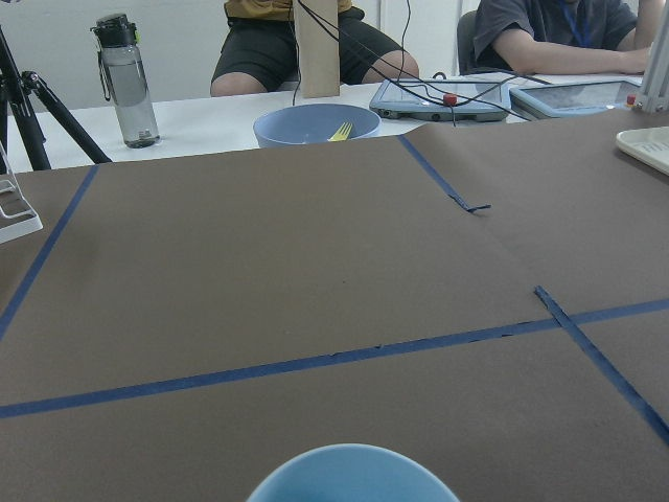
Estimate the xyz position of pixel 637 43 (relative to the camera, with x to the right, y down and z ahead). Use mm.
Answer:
(851, -593, 1362)

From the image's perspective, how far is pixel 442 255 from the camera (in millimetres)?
422

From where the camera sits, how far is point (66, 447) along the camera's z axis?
27.4 centimetres

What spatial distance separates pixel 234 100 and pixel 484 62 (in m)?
0.76

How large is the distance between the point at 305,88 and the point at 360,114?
1.483ft

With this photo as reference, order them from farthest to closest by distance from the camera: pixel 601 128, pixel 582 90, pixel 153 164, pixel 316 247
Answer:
pixel 582 90, pixel 601 128, pixel 153 164, pixel 316 247

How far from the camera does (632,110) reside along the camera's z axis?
0.72 metres

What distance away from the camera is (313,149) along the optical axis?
641mm

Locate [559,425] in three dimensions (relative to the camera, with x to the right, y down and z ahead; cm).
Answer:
(12.7, 9.7, 27.4)

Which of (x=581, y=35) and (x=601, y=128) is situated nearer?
(x=601, y=128)

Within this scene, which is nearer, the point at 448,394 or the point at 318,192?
the point at 448,394

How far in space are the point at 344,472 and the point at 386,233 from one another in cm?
28.8

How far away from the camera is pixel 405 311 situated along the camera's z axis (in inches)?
14.26

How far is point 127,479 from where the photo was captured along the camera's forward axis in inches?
10.08

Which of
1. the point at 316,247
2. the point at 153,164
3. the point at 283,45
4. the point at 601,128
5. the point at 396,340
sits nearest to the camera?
the point at 396,340

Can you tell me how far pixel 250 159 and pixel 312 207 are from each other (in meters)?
0.16

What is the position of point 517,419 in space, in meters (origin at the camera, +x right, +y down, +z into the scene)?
(0.105, 0.095, 0.278)

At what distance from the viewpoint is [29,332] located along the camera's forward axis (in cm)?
35.7

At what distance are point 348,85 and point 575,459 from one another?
1.17 m

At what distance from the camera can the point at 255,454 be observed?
0.27 m

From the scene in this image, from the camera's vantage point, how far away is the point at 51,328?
0.36m

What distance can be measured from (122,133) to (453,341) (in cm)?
84.5

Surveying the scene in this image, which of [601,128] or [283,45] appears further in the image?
[283,45]
